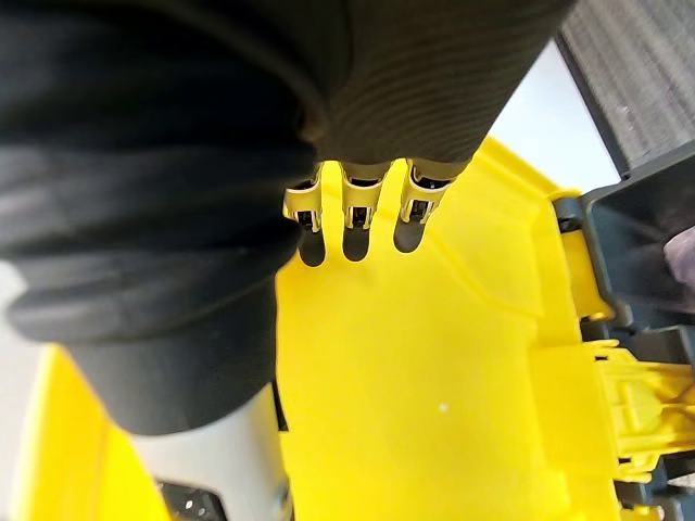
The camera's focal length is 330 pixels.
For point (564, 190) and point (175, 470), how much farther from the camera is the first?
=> 23.5 cm
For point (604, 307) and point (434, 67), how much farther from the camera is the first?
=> 19.7 cm
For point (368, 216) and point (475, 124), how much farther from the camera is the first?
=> 7.6 cm
